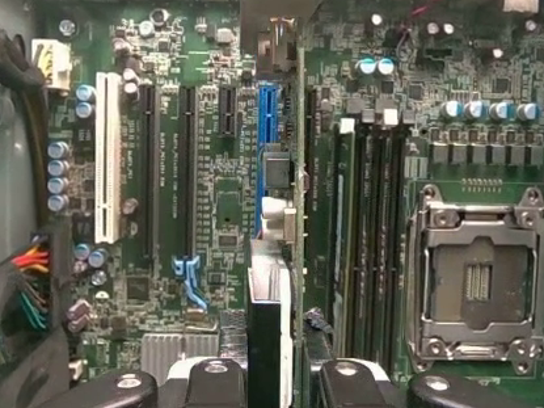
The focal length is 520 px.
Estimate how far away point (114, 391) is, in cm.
9.8
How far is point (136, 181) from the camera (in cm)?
27.3
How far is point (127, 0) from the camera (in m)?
0.267
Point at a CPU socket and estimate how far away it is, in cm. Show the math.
Pixel: (477, 259)
Edges: (473, 360), (480, 204)
Size in pixels = sqrt((480 - 473)**2 + (360 - 204)**2) = 156 px
True size ~ 8.4 cm
Depth = focal length * true size / size in pixels = 520 * 8.4 / 156 = 28.0 cm
